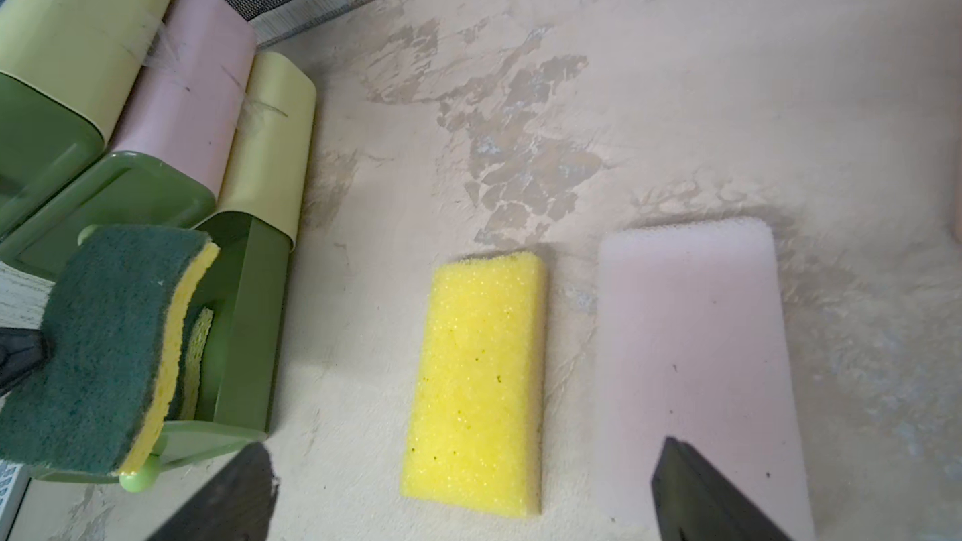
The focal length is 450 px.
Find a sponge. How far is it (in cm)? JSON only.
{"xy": [470, 462], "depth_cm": 21.5}
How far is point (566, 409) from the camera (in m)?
0.223
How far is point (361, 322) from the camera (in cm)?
32.2
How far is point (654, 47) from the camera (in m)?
0.292
